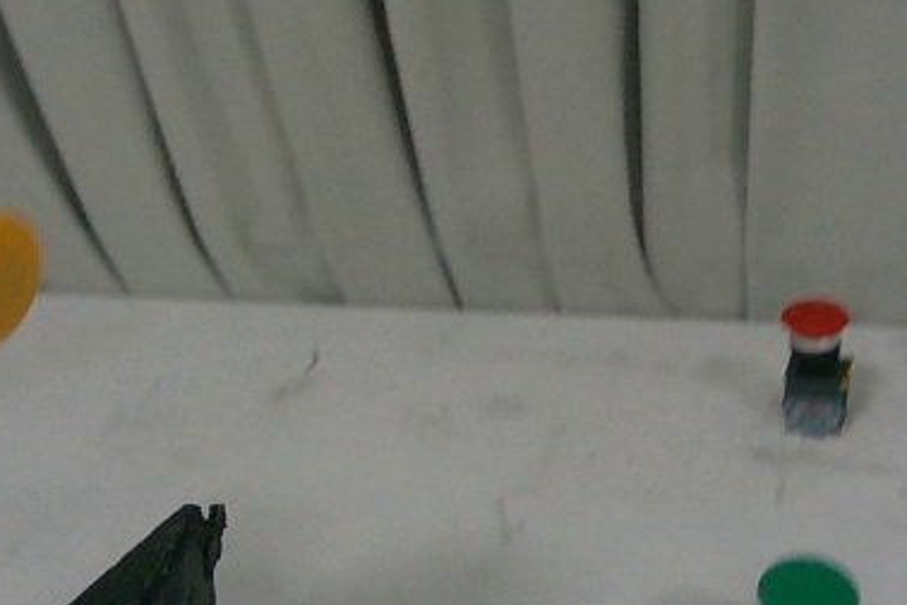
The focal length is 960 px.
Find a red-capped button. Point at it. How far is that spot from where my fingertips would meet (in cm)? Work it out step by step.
Where the fingertips would meet: at (566, 509), depth ≈ 10.0 cm
Red-capped button: at (812, 318), depth ≈ 54.1 cm
Ahead = object depth − fingertip depth = 54.1 − 10.0 = 44.1 cm
Right of the fingertips ≈ 17.4 cm
Down from the fingertips ≈ -0.9 cm
Straight-line distance = √(ahead² + right² + down²) = √(44.1² + 17.4² + (-0.9)²) = 47.4 cm
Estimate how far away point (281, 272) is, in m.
0.81
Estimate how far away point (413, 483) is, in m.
0.59
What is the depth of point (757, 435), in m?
0.57
